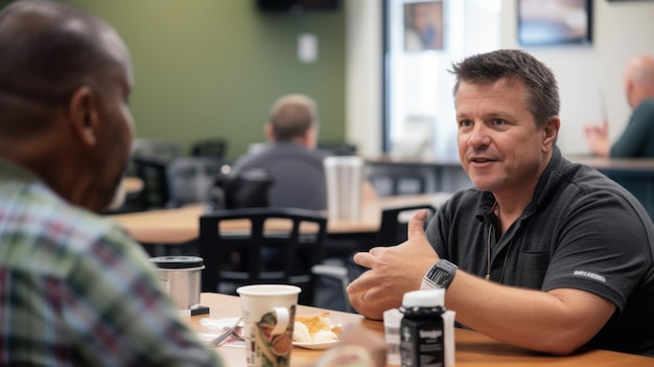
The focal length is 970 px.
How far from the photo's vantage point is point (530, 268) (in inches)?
88.5

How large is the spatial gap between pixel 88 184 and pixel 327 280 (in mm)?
4046

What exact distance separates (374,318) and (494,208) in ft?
1.38

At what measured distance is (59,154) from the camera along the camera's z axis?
1166 mm

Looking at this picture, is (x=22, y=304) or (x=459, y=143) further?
(x=459, y=143)

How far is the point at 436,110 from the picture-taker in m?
9.56

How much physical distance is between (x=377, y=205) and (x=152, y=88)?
4.32 metres

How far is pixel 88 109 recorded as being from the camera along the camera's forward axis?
3.87ft

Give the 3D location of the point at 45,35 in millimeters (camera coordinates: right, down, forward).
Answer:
(-334, -176, 1156)

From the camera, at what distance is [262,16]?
9.89 metres

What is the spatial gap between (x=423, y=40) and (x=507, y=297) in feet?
26.1

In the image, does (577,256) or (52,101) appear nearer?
(52,101)

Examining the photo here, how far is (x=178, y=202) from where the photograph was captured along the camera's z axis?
7.68 m

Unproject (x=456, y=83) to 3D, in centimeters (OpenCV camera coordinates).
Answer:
(32, -25, 243)

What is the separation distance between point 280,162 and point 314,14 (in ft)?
17.3

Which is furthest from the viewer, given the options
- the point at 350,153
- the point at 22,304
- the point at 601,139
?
the point at 350,153

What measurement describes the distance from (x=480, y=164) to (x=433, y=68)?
293 inches

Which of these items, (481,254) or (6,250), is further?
(481,254)

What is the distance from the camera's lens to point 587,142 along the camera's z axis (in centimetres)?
830

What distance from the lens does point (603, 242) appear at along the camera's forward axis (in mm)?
2078

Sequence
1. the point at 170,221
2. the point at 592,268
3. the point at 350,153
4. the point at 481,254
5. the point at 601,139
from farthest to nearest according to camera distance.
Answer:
the point at 350,153, the point at 601,139, the point at 170,221, the point at 481,254, the point at 592,268

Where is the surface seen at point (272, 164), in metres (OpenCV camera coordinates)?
(-0.29, -0.10, 5.20)

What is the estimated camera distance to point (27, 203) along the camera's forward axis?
1095mm
